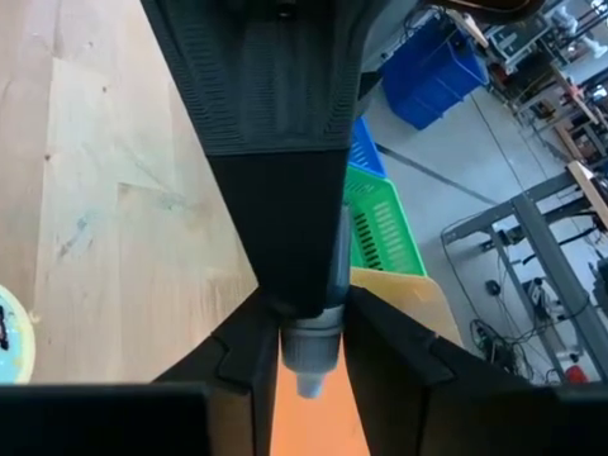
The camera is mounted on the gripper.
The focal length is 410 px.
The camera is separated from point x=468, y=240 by one hundred seventeen inches.
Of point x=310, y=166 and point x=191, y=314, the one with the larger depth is point x=191, y=314.
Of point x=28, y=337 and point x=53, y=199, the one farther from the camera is point x=53, y=199.
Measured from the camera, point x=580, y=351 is one hundred two inches away.
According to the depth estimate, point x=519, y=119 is two hundred twenty-eight inches from the camera.
